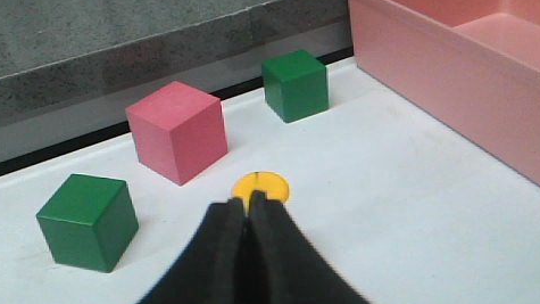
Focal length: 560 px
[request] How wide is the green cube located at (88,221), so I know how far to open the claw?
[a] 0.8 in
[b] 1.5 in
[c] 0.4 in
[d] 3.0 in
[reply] [d]
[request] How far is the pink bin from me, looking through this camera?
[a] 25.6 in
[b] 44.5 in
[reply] [a]
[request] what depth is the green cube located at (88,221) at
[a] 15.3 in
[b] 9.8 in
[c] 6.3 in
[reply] [a]
